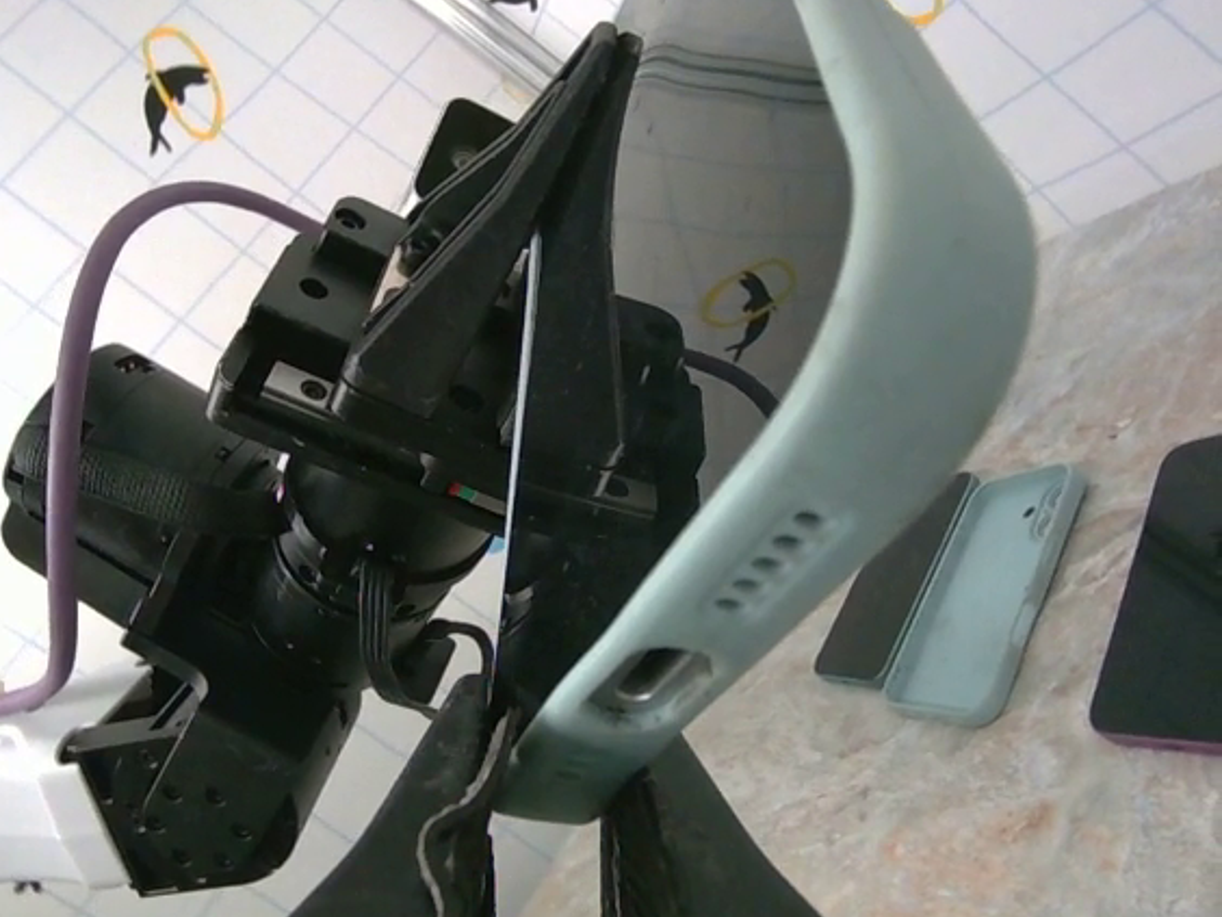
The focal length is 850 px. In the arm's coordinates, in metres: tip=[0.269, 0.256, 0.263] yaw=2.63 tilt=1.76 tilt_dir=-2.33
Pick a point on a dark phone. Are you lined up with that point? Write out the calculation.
Dark phone: at (1158, 696)
Where the gripper would land if it went straight down: below the image
Offset right in the image ≈ 0.055 m
Offset up in the image ≈ 0.214 m
Image right, in the arm's axes = (cos(yaw), sin(yaw)) = (cos(2.63), sin(2.63)) = (-0.872, 0.490)
Image up, in the arm's axes = (-sin(yaw), cos(yaw)) = (-0.490, -0.872)
Move = offset right * image right + offset up * image up = 0.055 * (-0.872, 0.490) + 0.214 * (-0.490, -0.872) = (-0.153, -0.160) m
Goal = tip + move = (0.269, 0.256) + (-0.153, -0.160) = (0.116, 0.096) m
Length of the move = sqrt((-0.153)^2 + (-0.160)^2) = 0.221 m
Lined up (within 0.02 m)? 0.221 >= 0.02, so no
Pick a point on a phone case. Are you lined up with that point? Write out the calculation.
Phone case: at (954, 670)
Where the gripper would land if it went straight down: below the image
Offset right in the image ≈ 0.009 m
Offset up in the image ≈ 0.319 m
Image right, in the arm's axes = (cos(yaw), sin(yaw)) = (cos(2.63), sin(2.63)) = (-0.872, 0.490)
Image up, in the arm's axes = (-sin(yaw), cos(yaw)) = (-0.490, -0.872)
Move = offset right * image right + offset up * image up = 0.009 * (-0.872, 0.490) + 0.319 * (-0.490, -0.872) = (-0.164, -0.274) m
Goal = tip + move = (0.269, 0.256) + (-0.164, -0.274) = (0.105, -0.018) m
Length of the move = sqrt((-0.164)^2 + (-0.274)^2) = 0.319 m
Lined up (within 0.02 m)? 0.319 >= 0.02, so no
